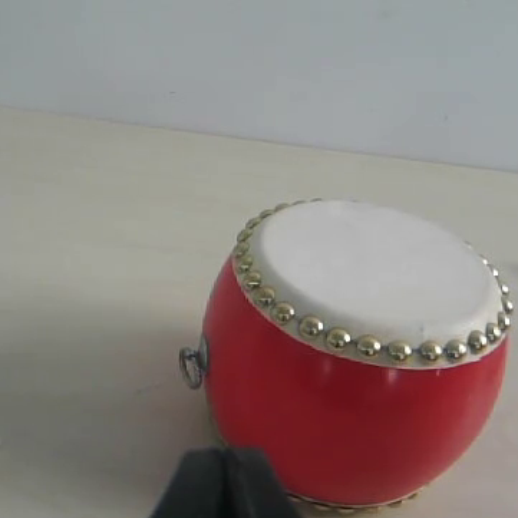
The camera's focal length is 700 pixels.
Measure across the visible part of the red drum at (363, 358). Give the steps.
Real size ≈ 13.1 cm
Endpoints: (214, 287), (487, 418)
Apparent size = sqrt((487 - 214)^2 + (418 - 287)^2) = 303 px
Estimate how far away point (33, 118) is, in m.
0.638
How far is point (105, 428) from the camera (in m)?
0.351
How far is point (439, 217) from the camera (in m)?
0.588
